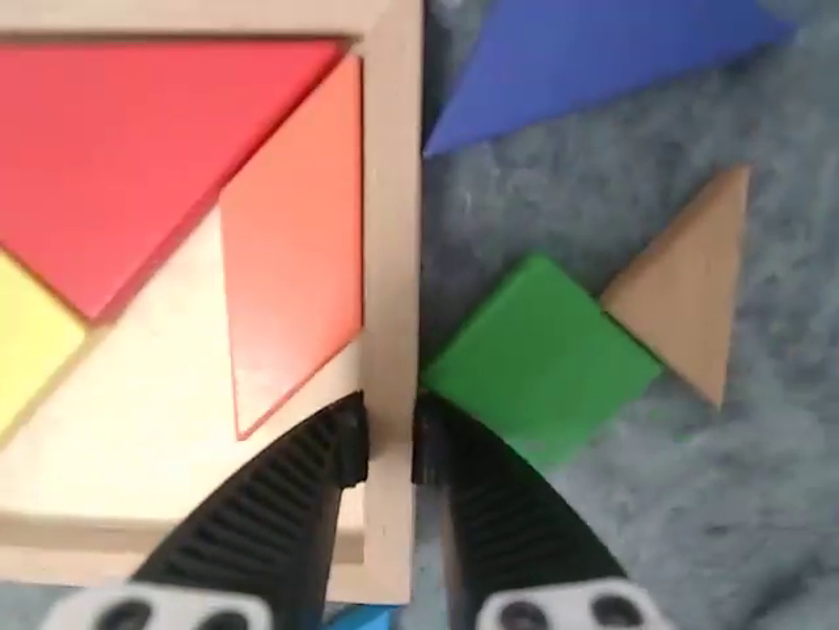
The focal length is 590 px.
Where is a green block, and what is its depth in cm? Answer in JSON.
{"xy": [540, 364], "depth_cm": 12.4}
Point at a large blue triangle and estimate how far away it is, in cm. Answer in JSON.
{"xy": [548, 58], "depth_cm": 10.5}
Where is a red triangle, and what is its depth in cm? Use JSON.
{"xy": [123, 137], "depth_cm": 11.4}
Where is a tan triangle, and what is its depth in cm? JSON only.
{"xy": [671, 298], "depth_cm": 11.8}
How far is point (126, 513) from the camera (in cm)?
14.6
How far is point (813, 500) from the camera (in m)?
0.14
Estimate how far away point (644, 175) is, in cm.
11.8
